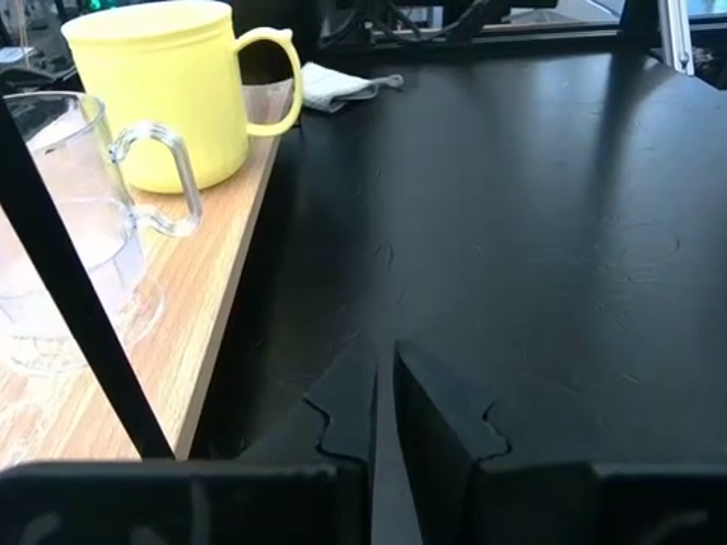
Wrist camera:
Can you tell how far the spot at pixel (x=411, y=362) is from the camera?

approximately 0.090 metres

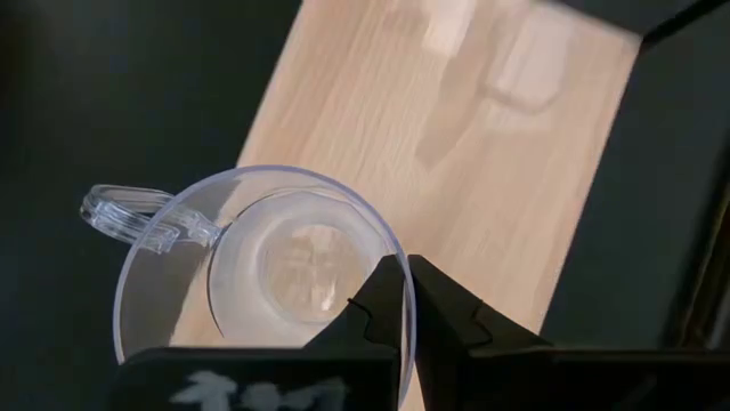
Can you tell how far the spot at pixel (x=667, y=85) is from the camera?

approximately 0.249 metres

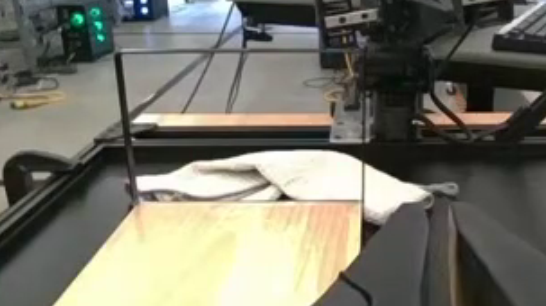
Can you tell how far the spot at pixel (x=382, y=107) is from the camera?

approximately 0.709 metres

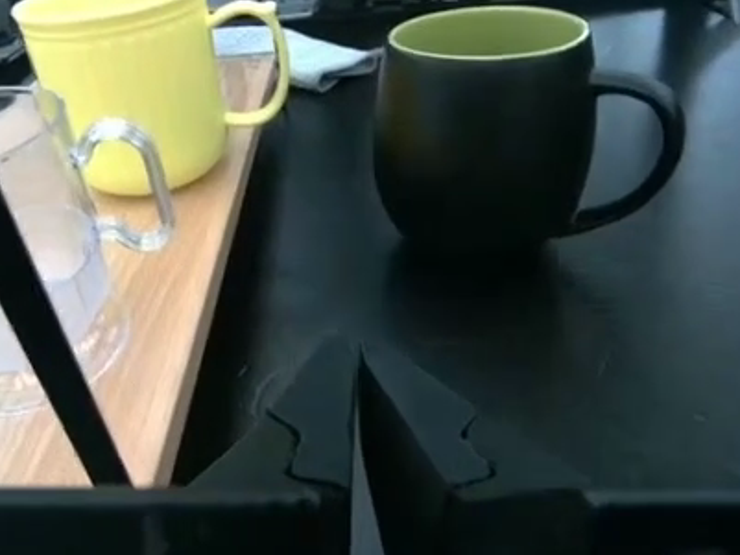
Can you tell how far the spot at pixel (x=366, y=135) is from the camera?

approximately 0.430 metres

